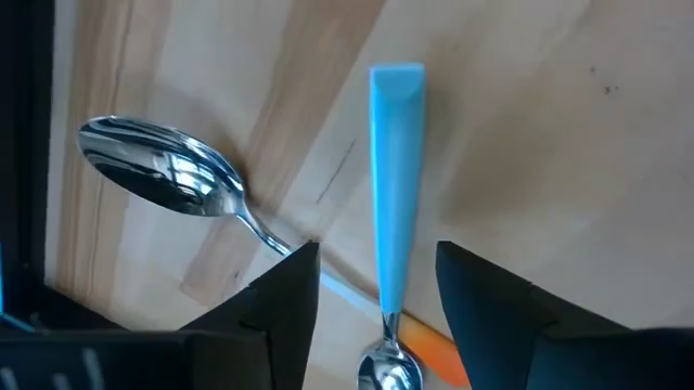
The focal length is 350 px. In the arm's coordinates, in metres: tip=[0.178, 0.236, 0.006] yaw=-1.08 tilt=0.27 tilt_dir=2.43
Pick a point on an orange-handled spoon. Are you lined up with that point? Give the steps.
Orange-handled spoon: pixel (440, 355)
Going straight down, the gripper lands at: (384, 249)
Gap right in the image ≈ 0.024 m
Gap up in the image ≈ -0.053 m
Image right, in the arm's axes = (cos(yaw), sin(yaw)) = (cos(-1.08), sin(-1.08)) = (0.471, -0.882)
Image up, in the arm's axes = (-sin(yaw), cos(yaw)) = (0.882, 0.471)
Move = gap right × image right + gap up × image up = 0.024 × (0.471, -0.882) + (-0.053) × (0.882, 0.471) = (-0.035, -0.046) m
Goal = tip + move = (0.178, 0.236) + (-0.035, -0.046) = (0.143, 0.190) m
Distance to move = √((-0.035)² + (-0.046)²) = 0.058 m
Lined up (within 0.02 m)? 0.058 ≥ 0.02, so no
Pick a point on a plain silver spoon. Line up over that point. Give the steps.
Plain silver spoon: pixel (163, 172)
Going straight down, the gripper lands at: (384, 249)
Gap right in the image ≈ -0.072 m
Gap up in the image ≈ 0.023 m
Image right, in the arm's axes = (cos(yaw), sin(yaw)) = (cos(-1.08), sin(-1.08)) = (0.471, -0.882)
Image up, in the arm's axes = (-sin(yaw), cos(yaw)) = (0.882, 0.471)
Move = gap right × image right + gap up × image up = -0.072 × (0.471, -0.882) + 0.023 × (0.882, 0.471) = (-0.014, 0.074) m
Goal = tip + move = (0.178, 0.236) + (-0.014, 0.074) = (0.164, 0.310) m
Distance to move = √((-0.014)² + 0.074²) = 0.075 m
Already lined up (within 0.02 m)? 0.075 ≥ 0.02, so no
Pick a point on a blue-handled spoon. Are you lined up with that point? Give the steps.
Blue-handled spoon: pixel (393, 195)
Going straight down, the gripper lands at: (384, 249)
Gap right in the image ≈ 0.002 m
Gap up in the image ≈ 0.021 m
Image right, in the arm's axes = (cos(yaw), sin(yaw)) = (cos(-1.08), sin(-1.08)) = (0.471, -0.882)
Image up, in the arm's axes = (-sin(yaw), cos(yaw)) = (0.882, 0.471)
Move = gap right × image right + gap up × image up = 0.002 × (0.471, -0.882) + 0.021 × (0.882, 0.471) = (0.019, 0.008) m
Goal = tip + move = (0.178, 0.236) + (0.019, 0.008) = (0.197, 0.244) m
Distance to move = √(0.019² + 0.008²) = 0.021 m
Lined up (within 0.02 m)? 0.021 ≥ 0.02, so no
